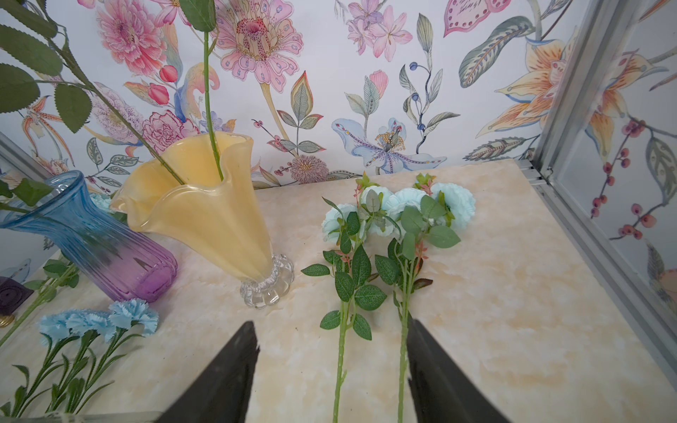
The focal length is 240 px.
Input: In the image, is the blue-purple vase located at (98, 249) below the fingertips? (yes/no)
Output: no
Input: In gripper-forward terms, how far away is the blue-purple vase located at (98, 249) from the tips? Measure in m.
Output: 0.226m
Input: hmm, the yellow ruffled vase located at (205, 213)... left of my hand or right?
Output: left
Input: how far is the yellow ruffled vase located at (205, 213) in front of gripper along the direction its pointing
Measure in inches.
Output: 5.4in
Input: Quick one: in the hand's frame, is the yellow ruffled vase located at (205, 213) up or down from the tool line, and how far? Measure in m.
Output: down 0.022m
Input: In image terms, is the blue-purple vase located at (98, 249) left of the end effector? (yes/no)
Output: yes
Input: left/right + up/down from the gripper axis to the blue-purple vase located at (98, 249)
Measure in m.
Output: left 0.355m and down 0.131m
